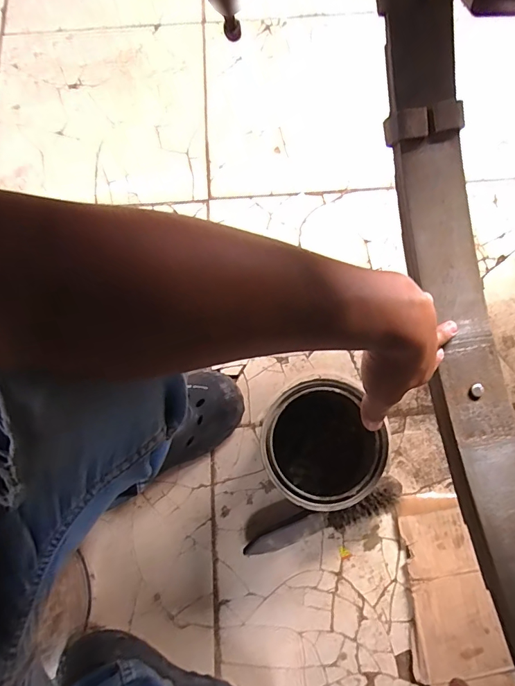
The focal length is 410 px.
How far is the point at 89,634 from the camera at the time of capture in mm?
564

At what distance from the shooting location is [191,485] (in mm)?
625

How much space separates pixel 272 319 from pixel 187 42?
809 millimetres

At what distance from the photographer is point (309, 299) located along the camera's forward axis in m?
0.225

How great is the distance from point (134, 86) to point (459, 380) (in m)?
0.809

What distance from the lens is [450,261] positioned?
15.78 inches

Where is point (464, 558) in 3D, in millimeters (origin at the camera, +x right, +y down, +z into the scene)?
(296, 308, 568)

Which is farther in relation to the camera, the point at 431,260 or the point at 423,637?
the point at 423,637

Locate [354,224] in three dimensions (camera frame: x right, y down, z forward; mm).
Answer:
(176, -213, 731)

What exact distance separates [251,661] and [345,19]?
1126mm

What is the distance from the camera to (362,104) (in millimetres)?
790

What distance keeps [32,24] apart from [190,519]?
921mm

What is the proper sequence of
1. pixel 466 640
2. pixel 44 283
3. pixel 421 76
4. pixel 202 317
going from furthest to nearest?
1. pixel 466 640
2. pixel 421 76
3. pixel 202 317
4. pixel 44 283

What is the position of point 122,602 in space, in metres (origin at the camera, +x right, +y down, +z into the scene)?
(-0.183, 0.356, 0.583)

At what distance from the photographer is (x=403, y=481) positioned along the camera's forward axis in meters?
0.608

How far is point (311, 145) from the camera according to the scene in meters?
0.792

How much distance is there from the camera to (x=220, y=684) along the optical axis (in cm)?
53.7

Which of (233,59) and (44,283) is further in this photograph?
(233,59)

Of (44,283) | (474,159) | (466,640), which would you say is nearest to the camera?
(44,283)

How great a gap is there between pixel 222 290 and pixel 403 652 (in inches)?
24.32

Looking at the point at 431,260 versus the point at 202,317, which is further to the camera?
the point at 431,260

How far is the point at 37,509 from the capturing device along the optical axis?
0.284 m

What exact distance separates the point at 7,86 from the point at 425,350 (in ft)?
3.149
